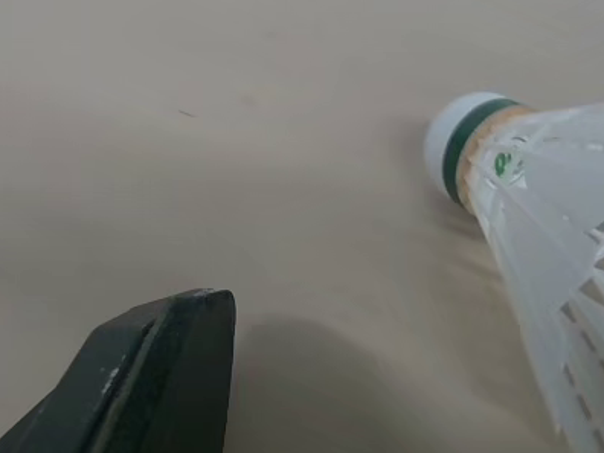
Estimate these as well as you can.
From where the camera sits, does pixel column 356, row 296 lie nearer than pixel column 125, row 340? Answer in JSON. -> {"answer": false}
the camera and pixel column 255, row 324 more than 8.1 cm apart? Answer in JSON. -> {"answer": true}
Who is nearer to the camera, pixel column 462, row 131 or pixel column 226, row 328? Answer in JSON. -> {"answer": "pixel column 226, row 328"}
